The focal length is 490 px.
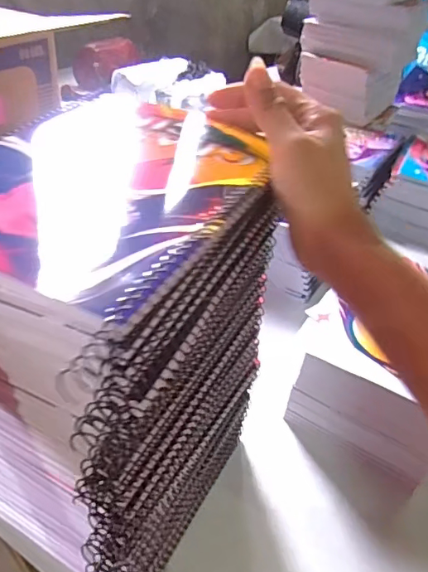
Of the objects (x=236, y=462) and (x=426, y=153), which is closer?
(x=236, y=462)

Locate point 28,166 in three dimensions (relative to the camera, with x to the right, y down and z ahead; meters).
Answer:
(-0.098, -0.063, 0.251)

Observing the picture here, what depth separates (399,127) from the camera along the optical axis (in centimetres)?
119.9

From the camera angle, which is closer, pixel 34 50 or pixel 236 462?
pixel 236 462

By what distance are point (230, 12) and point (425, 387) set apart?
223.9 cm

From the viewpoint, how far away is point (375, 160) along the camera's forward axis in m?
0.843

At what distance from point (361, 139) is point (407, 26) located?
0.737 ft

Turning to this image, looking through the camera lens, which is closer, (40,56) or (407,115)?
(40,56)

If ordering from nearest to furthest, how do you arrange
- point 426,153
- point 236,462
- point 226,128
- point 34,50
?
1. point 226,128
2. point 236,462
3. point 34,50
4. point 426,153

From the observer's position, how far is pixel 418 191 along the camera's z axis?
842mm

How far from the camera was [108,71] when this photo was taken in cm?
129.5

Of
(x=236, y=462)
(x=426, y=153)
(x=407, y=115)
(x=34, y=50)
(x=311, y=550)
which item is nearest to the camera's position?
(x=311, y=550)

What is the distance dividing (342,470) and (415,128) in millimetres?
938

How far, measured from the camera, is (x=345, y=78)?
0.952 metres

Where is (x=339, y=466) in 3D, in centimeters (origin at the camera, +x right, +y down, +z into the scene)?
(12.8, 18.5, 51.8)

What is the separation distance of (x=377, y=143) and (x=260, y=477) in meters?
0.673

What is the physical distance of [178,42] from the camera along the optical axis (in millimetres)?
1911

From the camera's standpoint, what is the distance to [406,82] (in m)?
1.167

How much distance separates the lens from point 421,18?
91.0cm

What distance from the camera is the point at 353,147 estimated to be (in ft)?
2.944

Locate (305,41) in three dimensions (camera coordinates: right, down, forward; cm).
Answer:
(18.6, -50.1, 98.5)

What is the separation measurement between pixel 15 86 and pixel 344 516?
2.578 feet

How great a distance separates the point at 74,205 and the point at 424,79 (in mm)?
1178
